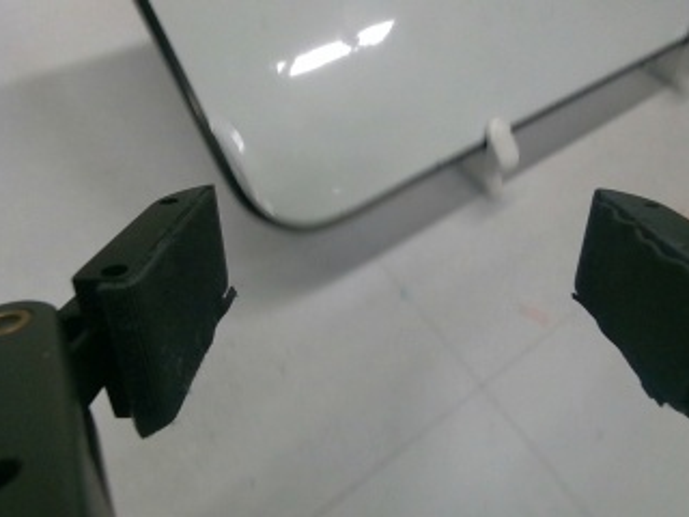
What's the depth of the surface at x=362, y=248 in this frame?
1) 21.1 centimeters 2) 10.1 centimeters
-> 1)
What's the depth of the surface at x=403, y=466 in this frame?
1) 111.6 centimeters 2) 16.3 centimeters 3) 31.0 centimeters 4) 58.8 centimeters
-> 2)
What's the depth of the surface at x=259, y=311 in this frame?
1) 19.3 centimeters 2) 8.9 centimeters
-> 1)
What's the depth of the surface at x=246, y=315 in this frame?
1) 19.2 centimeters 2) 55.7 centimeters 3) 32.7 centimeters
-> 1)
What's the depth of the surface at x=358, y=173 in this frame?
1) 10.7 centimeters 2) 3.6 centimeters 3) 6.2 centimeters 4) 18.5 centimeters
-> 4)
What's the depth of the surface at x=50, y=113 in this frame?
1) 47.0 centimeters 2) 24.9 centimeters
-> 2)
